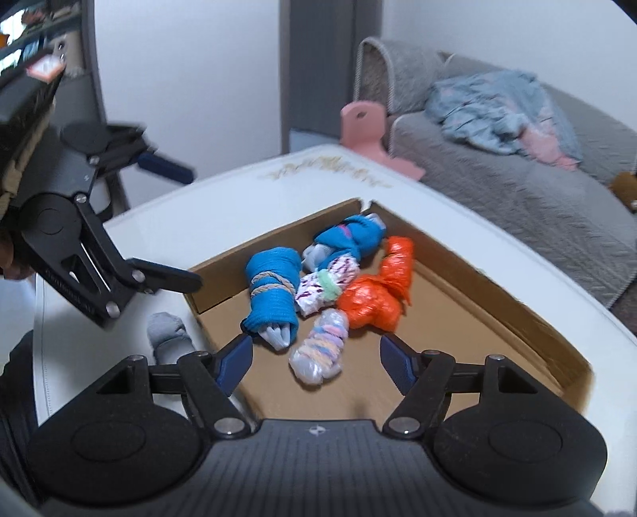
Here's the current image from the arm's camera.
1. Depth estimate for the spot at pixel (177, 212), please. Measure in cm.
41.3 cm
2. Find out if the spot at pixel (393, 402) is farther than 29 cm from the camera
Nope
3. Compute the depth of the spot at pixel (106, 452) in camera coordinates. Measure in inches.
1.4 in
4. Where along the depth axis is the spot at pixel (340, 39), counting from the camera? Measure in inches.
60.1 in
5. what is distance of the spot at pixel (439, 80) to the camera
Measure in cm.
118.6 cm
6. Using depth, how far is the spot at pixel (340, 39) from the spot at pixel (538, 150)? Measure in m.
1.437 m
